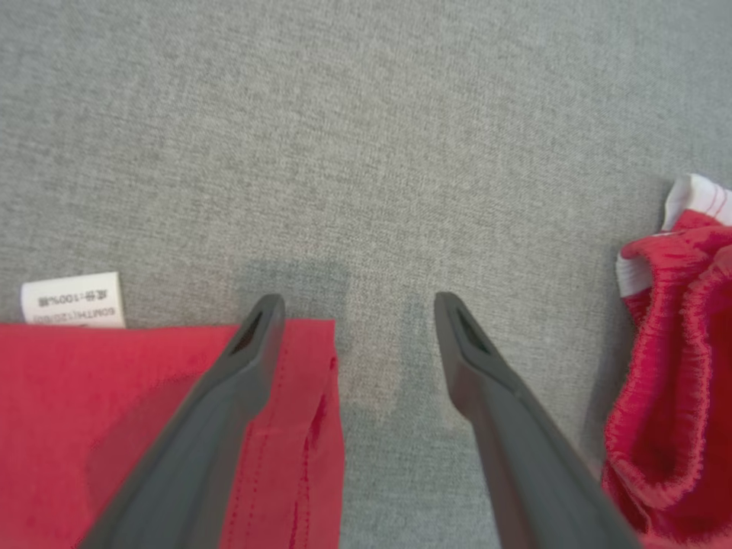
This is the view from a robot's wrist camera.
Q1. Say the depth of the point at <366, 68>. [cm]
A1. 13.2 cm

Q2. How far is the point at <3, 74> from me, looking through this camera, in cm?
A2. 9.8 cm

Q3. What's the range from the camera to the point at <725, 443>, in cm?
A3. 12.0 cm

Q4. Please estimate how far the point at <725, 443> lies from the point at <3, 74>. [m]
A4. 0.247 m

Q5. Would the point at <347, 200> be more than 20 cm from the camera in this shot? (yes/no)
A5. no

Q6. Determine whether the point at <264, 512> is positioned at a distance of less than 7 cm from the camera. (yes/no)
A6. no

